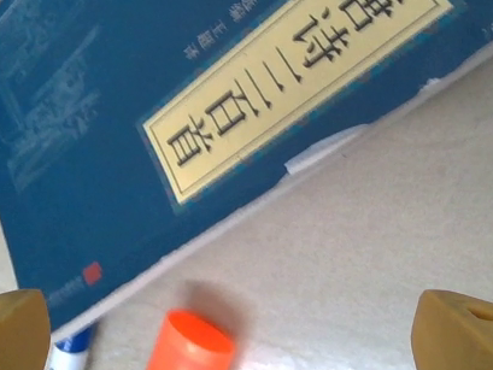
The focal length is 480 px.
If the items were listed from top to bottom as they appear in the image, would the blue book come after the orange cap @ x=191, y=358? Format: JSON
=> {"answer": "no"}
Cropping slivers off the image's lower edge, which object is lost sooner, the blue book or the orange cap @ x=191, y=358? Format: JSON
=> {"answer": "the orange cap"}
